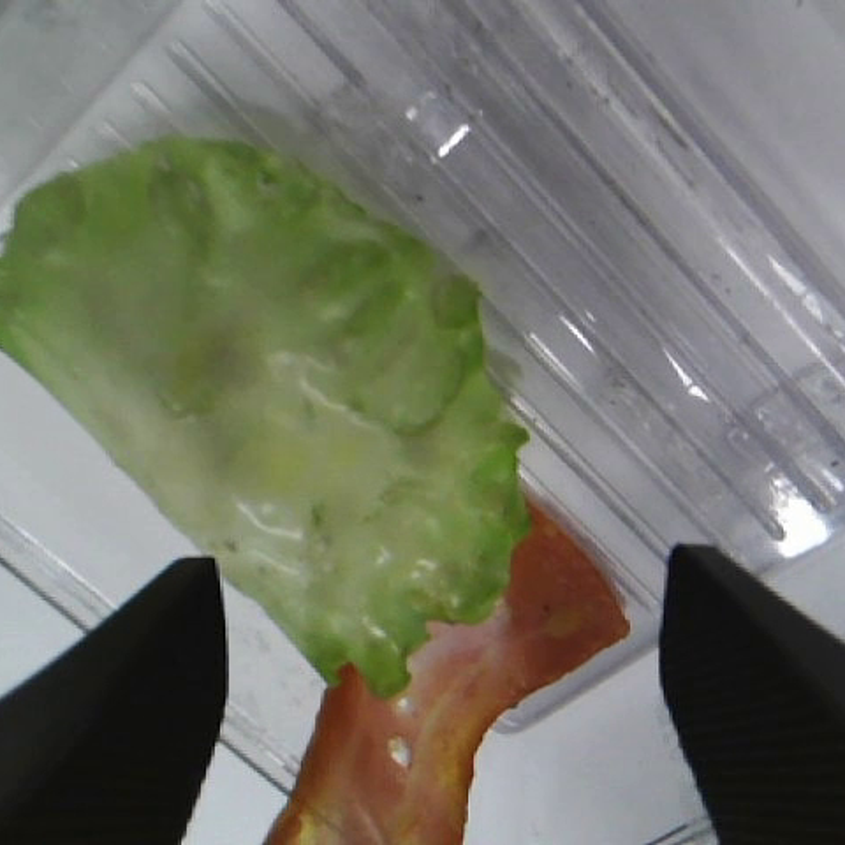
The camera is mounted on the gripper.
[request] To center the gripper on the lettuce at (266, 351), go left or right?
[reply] left
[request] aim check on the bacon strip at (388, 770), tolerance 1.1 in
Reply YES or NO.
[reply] NO
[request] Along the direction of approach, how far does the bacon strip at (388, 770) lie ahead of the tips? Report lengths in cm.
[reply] 4.0 cm
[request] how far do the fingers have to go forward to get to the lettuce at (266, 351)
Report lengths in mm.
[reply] 41 mm
